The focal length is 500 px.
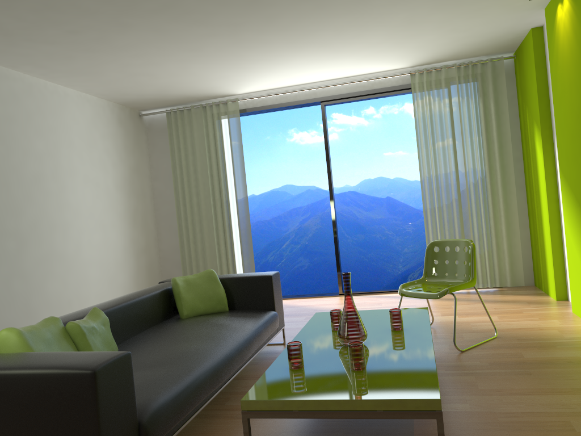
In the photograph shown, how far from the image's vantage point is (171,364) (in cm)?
267

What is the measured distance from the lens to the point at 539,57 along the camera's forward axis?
482 cm

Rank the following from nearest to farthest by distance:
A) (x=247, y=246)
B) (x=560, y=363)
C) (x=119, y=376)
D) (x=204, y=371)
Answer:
(x=119, y=376)
(x=204, y=371)
(x=560, y=363)
(x=247, y=246)

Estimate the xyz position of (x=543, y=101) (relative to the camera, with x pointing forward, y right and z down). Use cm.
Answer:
(483, 242, -112)

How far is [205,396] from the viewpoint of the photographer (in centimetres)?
257

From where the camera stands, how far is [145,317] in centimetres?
356

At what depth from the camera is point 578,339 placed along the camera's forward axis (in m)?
3.60

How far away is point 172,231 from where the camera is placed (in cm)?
677

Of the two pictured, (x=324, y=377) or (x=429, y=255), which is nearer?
(x=324, y=377)

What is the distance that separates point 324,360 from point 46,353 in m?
1.27

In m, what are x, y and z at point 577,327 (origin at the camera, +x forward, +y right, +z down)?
(3.90, 2.22, 0.85)

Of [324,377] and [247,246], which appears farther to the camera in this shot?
[247,246]

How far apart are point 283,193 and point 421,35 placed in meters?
7.91

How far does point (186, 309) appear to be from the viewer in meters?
3.83

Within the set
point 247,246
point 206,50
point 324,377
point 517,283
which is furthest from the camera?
point 247,246

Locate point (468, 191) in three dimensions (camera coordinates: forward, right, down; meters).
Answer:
(5.71, 2.02, -0.31)

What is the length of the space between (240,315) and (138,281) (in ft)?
9.59

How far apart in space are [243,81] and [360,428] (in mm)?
4226

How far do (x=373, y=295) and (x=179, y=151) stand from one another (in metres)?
3.09

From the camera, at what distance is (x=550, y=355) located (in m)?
3.32

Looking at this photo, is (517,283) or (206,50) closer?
(206,50)

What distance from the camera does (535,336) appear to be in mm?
3772

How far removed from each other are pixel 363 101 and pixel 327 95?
6297 millimetres
